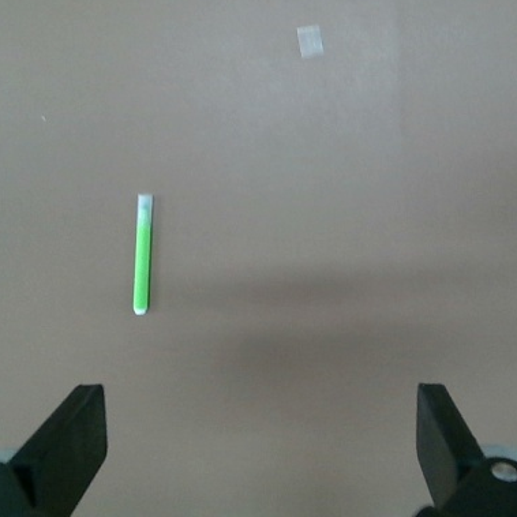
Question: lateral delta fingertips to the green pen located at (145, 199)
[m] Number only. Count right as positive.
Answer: -0.156

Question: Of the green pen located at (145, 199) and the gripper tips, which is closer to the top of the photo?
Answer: the green pen located at (145, 199)

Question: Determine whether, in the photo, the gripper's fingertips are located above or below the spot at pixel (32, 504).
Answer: above

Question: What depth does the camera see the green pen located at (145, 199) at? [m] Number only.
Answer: 0.580

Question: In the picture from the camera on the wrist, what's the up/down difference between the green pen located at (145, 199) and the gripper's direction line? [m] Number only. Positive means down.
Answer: -0.021

